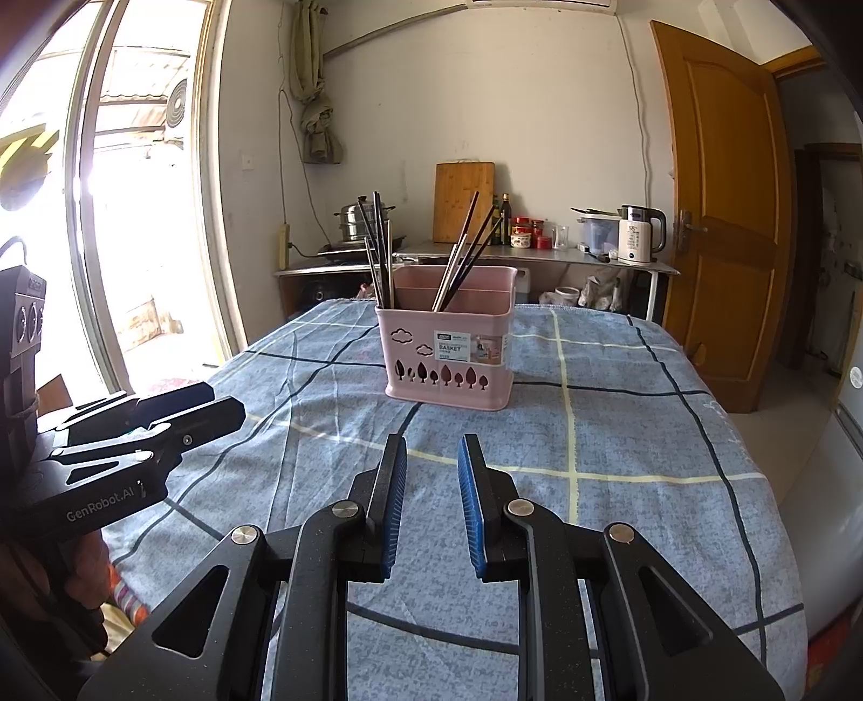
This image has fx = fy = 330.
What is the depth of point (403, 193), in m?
1.644
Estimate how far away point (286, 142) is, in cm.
133.0
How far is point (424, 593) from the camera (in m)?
0.175
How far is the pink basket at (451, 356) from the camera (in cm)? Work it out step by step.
Physical size: about 14.0 cm
Opposite edges: (381, 334), (510, 339)
Size in pixels = sqrt((510 - 381)^2 + (339 - 334)^2) = 129 px
Distance from the camera = focal length * physical size / size in pixels = 330 * 14.0 / 129 = 35.8 cm
